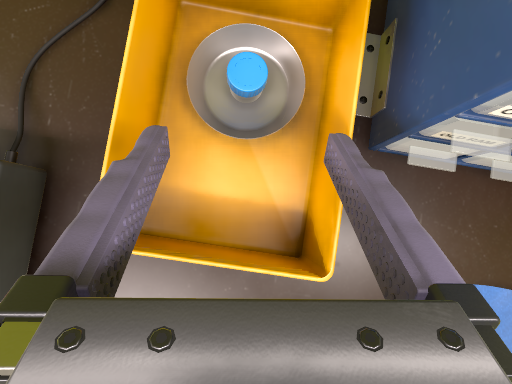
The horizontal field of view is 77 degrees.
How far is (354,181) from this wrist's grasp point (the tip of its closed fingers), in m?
0.06

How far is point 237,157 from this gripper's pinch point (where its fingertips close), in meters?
0.12

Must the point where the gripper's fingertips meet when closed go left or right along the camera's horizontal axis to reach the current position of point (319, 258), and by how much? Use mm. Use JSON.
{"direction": "right", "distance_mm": 48}

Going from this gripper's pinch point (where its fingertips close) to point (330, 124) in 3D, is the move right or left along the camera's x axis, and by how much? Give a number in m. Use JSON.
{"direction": "right", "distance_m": 0.063}

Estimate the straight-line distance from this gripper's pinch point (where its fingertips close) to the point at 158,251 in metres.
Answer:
0.09

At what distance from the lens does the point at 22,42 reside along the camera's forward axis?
0.28 m

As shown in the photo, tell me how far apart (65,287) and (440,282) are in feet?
0.30

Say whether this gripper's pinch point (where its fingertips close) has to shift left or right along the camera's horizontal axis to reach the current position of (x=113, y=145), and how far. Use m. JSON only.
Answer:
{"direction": "left", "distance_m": 0.084}

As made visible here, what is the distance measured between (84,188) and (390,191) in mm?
256

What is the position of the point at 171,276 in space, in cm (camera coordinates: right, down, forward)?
(-7.4, 7.4, 28.0)

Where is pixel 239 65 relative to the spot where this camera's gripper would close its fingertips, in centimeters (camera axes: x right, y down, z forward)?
(-0.9, -7.5, 8.5)

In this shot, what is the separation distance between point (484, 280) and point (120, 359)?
0.34 meters

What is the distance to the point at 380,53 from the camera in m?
0.30

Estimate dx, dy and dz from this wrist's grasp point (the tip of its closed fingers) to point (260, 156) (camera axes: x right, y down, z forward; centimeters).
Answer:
(0.8, -0.7, 12.2)

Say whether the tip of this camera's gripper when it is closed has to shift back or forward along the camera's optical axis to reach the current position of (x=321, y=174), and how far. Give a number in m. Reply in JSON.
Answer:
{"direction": "forward", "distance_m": 0.091}

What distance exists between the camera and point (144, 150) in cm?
13.5

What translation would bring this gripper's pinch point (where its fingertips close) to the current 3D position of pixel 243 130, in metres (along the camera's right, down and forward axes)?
(-0.007, -0.030, 0.119)

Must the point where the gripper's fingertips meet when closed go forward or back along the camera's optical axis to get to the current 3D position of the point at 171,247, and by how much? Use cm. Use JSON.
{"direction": "forward", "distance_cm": 5.8}

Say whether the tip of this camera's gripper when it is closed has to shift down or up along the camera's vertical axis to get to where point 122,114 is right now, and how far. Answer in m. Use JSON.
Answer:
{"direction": "up", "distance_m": 0.025}

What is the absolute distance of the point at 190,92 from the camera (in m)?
0.27
